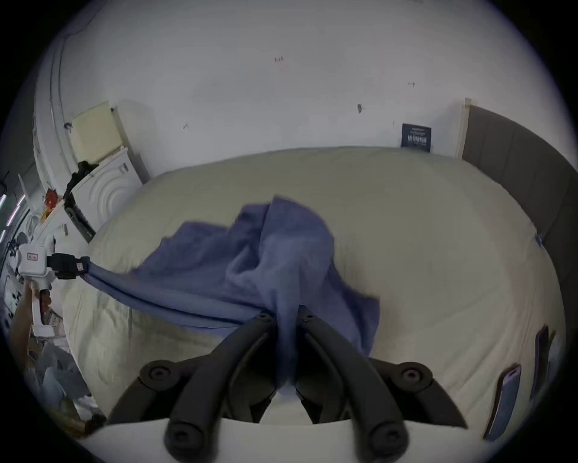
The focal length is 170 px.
What's the camera's distance to the spot at (x=430, y=193)? Round it. 35 cm
From the camera's point of view, which is nearer: the spot at (x=194, y=301) or the spot at (x=326, y=120)? the spot at (x=194, y=301)
What's the distance to the spot at (x=409, y=233) from the camera position? Round it. 27 cm
What's farther from the viewpoint: the spot at (x=291, y=370) or the spot at (x=203, y=301)? the spot at (x=203, y=301)
Compute the depth of the spot at (x=275, y=153) in camera coordinates. Round it. 76 cm
